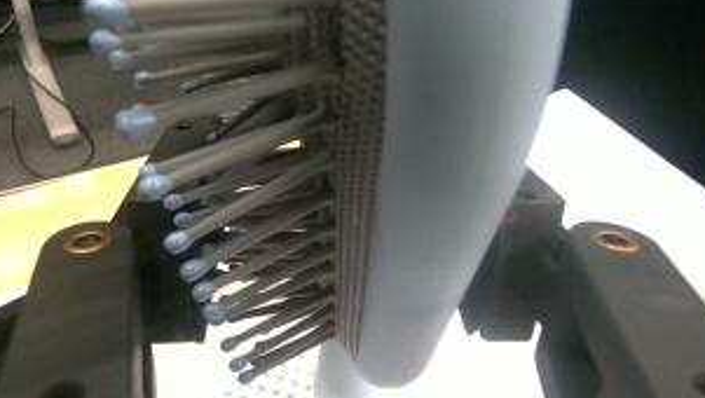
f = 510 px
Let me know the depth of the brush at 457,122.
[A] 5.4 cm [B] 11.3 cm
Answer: [A] 5.4 cm
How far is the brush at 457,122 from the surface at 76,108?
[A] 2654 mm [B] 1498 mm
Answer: [B] 1498 mm
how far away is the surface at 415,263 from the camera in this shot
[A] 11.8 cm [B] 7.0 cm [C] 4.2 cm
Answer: [B] 7.0 cm
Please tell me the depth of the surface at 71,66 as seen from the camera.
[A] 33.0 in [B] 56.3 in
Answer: [B] 56.3 in
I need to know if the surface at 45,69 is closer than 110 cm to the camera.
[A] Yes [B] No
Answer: [B] No
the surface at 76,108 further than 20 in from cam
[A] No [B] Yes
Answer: [B] Yes
